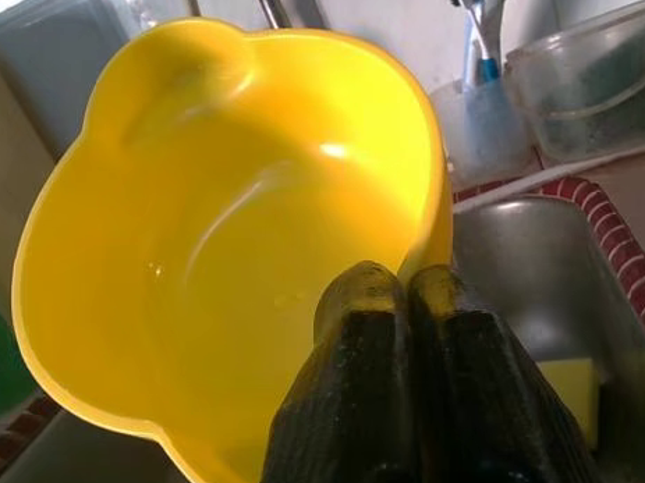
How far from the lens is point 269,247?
18.4cm

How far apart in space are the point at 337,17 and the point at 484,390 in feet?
1.611

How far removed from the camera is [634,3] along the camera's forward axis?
40.7 cm

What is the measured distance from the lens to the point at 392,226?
161 millimetres

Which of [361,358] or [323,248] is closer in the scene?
[361,358]

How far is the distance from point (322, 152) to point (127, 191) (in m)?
0.064

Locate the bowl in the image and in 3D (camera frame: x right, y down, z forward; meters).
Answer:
(226,230), at (-0.032, -0.004, 0.193)

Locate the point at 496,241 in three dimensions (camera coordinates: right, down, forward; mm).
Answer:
(145, 0, 454)

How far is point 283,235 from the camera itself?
7.25 inches

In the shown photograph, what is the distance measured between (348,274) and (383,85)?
0.234 feet

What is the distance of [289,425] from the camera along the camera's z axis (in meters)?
0.062

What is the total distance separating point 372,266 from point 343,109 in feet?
0.290

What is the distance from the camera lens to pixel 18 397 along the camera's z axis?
435mm

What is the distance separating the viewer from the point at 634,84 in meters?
0.362

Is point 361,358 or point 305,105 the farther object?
point 305,105

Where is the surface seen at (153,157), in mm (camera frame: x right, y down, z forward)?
(-55, -27, 188)

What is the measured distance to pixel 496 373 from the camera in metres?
0.064
